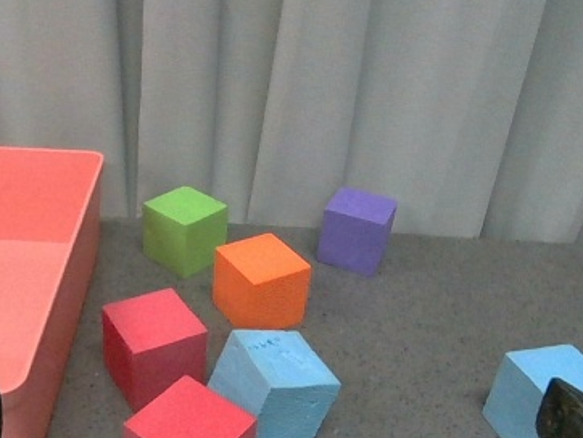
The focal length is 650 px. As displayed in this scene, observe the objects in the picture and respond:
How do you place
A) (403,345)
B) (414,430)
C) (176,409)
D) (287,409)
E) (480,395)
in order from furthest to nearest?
(403,345) → (480,395) → (414,430) → (287,409) → (176,409)

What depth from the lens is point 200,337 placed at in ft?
1.49

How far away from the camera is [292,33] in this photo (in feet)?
2.04

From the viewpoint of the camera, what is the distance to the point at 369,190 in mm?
734

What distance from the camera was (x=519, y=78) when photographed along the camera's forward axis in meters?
0.68

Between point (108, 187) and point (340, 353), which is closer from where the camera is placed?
point (340, 353)

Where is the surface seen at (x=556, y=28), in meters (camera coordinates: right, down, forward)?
(0.253, -0.182, 0.678)

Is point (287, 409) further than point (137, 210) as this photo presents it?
No

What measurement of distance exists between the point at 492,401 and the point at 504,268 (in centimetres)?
25.5

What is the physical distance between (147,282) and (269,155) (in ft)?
0.62

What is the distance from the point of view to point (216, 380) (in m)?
0.45

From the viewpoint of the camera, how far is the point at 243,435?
378 millimetres

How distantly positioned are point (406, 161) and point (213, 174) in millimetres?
206

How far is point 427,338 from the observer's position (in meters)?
0.59

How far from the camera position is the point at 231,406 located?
39.4 cm

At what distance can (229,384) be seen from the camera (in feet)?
1.43

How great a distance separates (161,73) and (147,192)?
13.3 cm

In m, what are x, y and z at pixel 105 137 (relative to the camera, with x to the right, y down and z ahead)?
(-0.195, -0.085, 0.665)

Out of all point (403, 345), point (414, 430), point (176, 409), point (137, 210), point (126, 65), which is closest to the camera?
point (176, 409)

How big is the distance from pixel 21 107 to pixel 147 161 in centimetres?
14.0

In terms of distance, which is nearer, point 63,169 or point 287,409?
point 287,409

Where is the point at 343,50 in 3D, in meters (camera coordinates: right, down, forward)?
(0.047, -0.158, 0.637)

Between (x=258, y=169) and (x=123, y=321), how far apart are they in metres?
0.28
